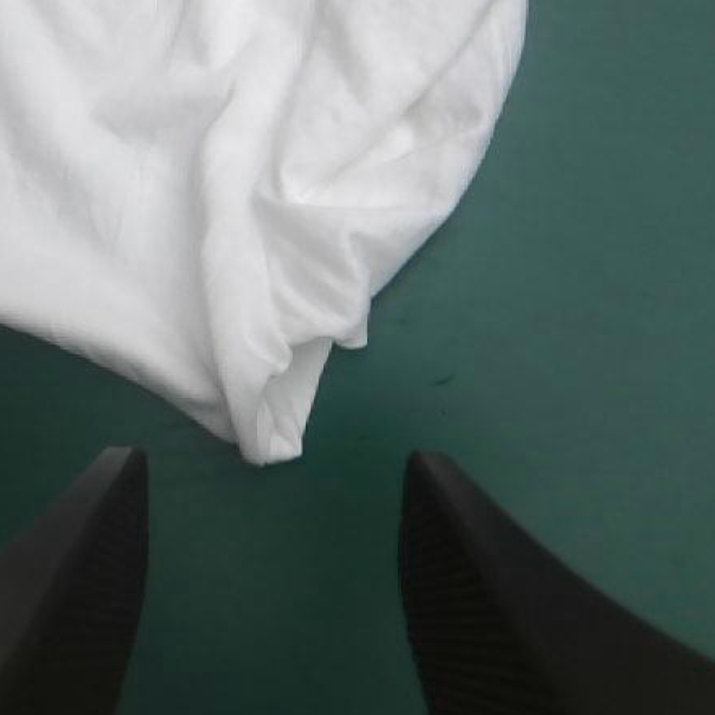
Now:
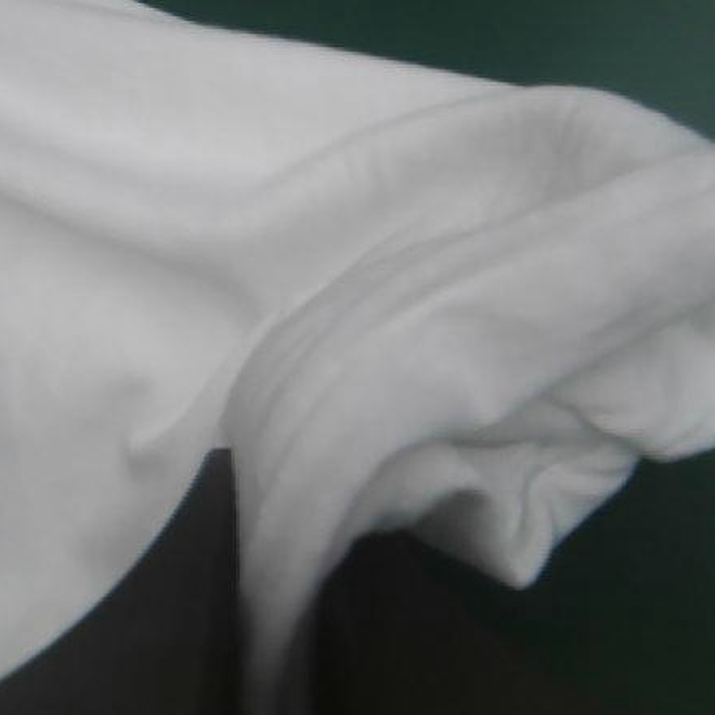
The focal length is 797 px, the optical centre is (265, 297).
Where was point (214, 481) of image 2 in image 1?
on the gripper
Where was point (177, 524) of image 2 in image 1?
on the gripper
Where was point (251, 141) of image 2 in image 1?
out of view
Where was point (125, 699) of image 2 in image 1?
on the gripper
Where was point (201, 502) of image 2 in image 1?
on the gripper
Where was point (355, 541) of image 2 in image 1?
on the gripper
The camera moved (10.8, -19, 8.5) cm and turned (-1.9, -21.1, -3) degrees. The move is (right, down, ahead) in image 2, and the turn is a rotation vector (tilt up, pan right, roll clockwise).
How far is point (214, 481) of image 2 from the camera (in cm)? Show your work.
Match in image 1: it moves with the camera, so can't triangulate
Depth ~ 10.5 cm
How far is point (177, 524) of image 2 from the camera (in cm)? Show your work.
Match in image 1: it moves with the camera, so can't triangulate
Depth ~ 9.4 cm
